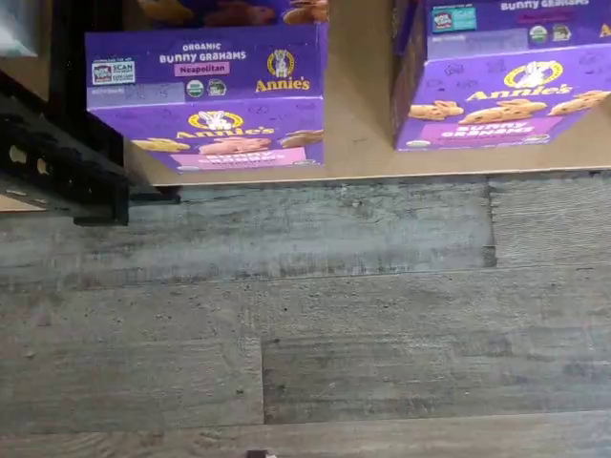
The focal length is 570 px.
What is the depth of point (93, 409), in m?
0.581
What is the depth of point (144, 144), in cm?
41.3
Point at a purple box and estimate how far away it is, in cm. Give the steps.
Location: (208, 99)
Opposite edges: (88, 104), (322, 95)
Size in pixels = sqrt((322 - 88)^2 + (104 - 95)^2) = 234 px
Physical size: about 13.5 cm
Distance = focal length * physical size / size in pixels = 570 * 13.5 / 234 = 32.9 cm
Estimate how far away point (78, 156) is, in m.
0.424
